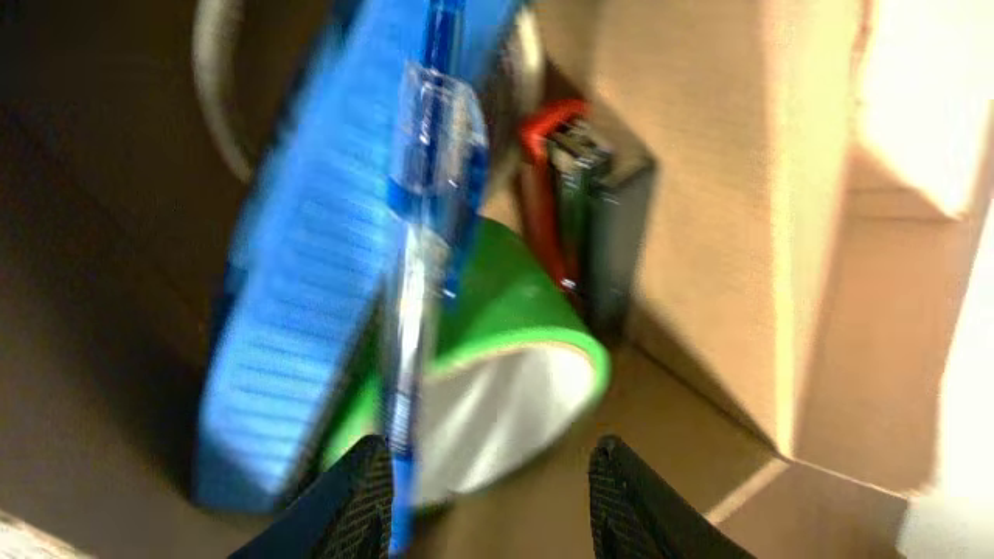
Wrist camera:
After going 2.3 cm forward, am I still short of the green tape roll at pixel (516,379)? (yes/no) yes
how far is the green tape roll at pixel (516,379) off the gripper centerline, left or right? Measured sideways from the fingers, the position of the green tape roll at pixel (516,379) is 0.6 cm to the right.
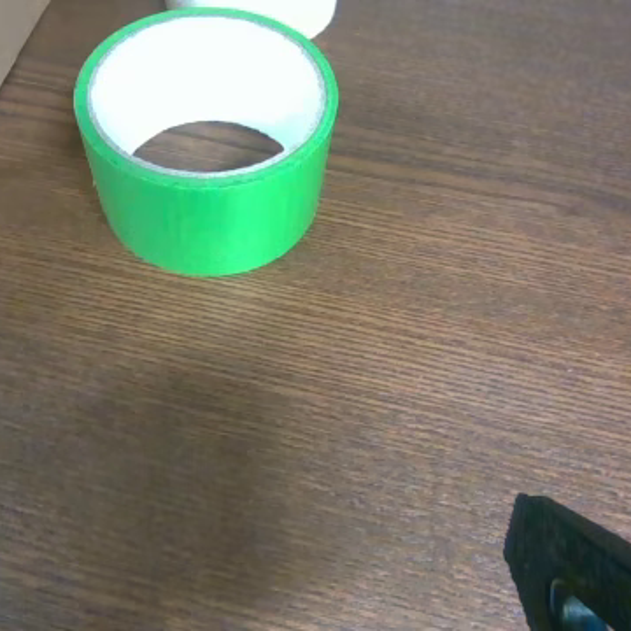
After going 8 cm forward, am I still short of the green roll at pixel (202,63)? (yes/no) yes
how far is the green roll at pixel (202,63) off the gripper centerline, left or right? Measured sideways from the fingers, the position of the green roll at pixel (202,63) is 1.7 cm to the left.
